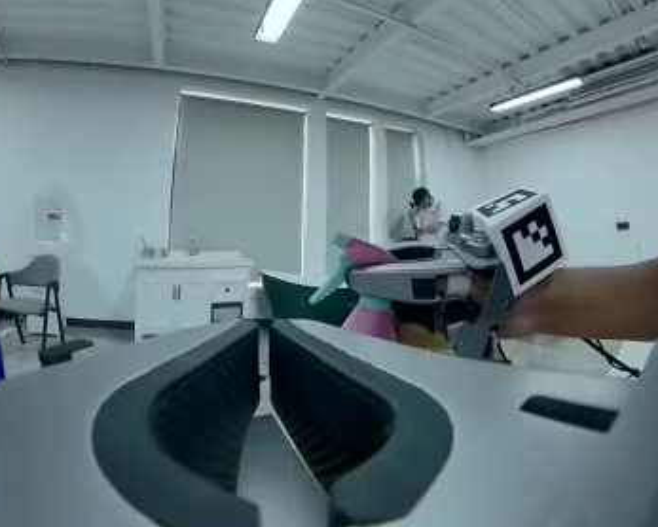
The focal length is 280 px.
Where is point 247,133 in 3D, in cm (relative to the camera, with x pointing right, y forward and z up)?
(-93.9, 298.7, 149.3)

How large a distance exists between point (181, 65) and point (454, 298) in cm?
322.2

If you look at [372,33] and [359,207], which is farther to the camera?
[359,207]

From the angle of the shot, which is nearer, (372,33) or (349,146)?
(372,33)

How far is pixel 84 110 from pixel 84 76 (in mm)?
412

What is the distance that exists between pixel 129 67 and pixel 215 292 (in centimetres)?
262.9

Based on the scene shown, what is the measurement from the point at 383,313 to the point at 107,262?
3.137 metres

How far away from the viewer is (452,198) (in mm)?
4694

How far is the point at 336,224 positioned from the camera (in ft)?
12.267

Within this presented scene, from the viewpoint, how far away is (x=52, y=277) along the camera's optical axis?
5.793 feet

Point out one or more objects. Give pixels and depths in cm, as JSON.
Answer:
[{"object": "held bottle", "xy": [372, 321], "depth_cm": 28.5}]

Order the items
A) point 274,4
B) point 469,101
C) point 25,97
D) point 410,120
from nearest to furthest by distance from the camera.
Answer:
point 274,4
point 25,97
point 469,101
point 410,120

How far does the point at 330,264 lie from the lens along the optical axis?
3.772 m

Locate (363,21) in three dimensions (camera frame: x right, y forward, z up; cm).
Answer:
(39.6, 197.7, 211.2)

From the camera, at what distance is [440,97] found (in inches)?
142.64

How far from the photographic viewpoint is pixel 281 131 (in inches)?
125.76

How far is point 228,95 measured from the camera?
277.1 centimetres

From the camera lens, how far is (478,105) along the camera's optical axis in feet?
12.550
